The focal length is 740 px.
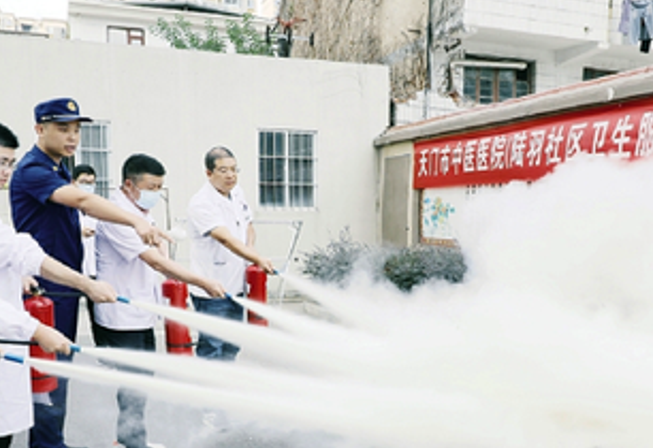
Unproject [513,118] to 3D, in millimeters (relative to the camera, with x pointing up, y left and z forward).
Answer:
(1255, -2268, 9025)

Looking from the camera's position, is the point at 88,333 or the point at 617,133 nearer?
the point at 617,133

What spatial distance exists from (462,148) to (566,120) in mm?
2361

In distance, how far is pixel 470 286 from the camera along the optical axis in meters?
6.60

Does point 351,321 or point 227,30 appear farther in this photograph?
point 227,30

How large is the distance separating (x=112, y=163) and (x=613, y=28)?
1005 cm

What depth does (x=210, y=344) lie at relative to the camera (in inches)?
218

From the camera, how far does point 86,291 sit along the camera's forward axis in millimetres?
3980

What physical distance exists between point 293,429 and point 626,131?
14.4 ft

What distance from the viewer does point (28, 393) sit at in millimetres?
3661

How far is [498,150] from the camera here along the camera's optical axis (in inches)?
366

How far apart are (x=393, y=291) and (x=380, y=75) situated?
5.25 m

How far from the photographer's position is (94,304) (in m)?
4.69

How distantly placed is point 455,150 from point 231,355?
5.90 meters

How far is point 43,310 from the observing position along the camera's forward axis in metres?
4.23

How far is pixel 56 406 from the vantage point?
4.38 m

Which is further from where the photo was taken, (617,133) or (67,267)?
(617,133)

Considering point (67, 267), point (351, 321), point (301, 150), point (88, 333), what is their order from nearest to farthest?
1. point (67, 267)
2. point (351, 321)
3. point (88, 333)
4. point (301, 150)

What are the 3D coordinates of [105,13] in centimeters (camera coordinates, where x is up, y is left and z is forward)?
(870, 918, 3282)

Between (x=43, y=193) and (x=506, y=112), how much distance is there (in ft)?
20.7

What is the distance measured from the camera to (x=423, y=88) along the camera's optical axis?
579 inches

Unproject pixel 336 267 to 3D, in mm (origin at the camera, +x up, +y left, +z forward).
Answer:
(-673, -161, 11106)

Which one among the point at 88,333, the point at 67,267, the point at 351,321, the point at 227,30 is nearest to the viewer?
the point at 67,267
